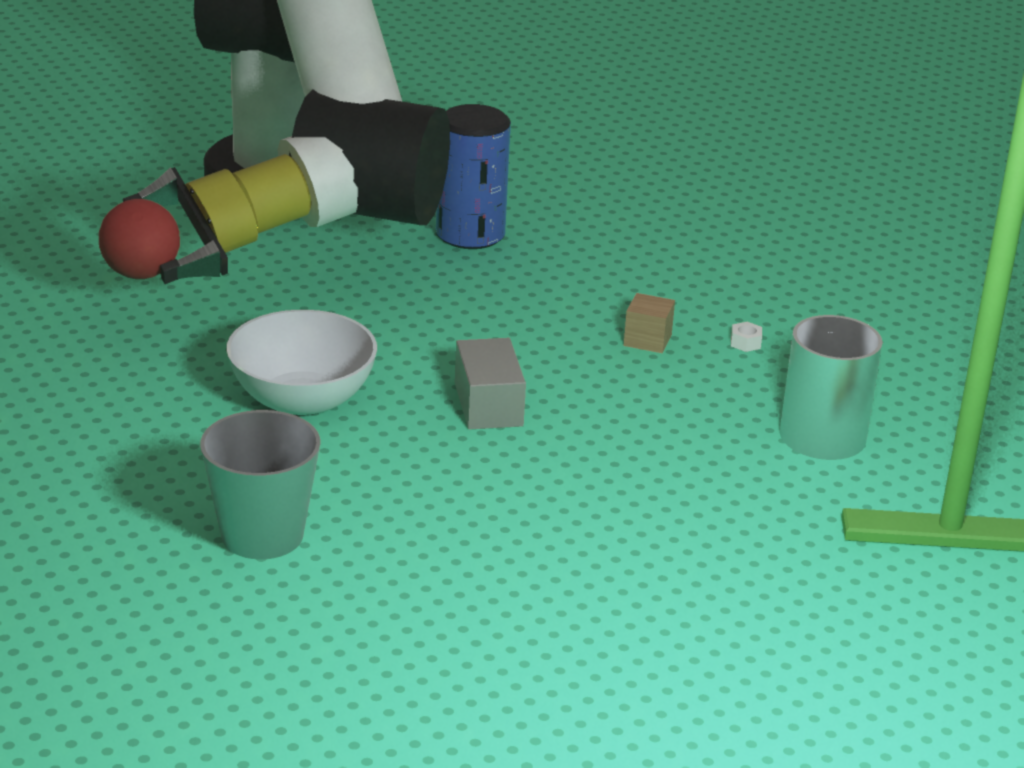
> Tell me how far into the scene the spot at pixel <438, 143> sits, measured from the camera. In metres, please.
approximately 1.79 m
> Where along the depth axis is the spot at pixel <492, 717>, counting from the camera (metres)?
approximately 1.36 m
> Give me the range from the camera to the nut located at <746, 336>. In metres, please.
approximately 1.78 m
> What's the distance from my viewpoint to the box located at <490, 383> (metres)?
approximately 1.64 m
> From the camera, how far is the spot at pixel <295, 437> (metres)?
approximately 1.51 m
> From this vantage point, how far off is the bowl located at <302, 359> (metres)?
approximately 1.72 m
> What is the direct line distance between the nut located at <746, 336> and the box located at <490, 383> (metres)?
approximately 0.26 m
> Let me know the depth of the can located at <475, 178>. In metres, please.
approximately 1.88 m
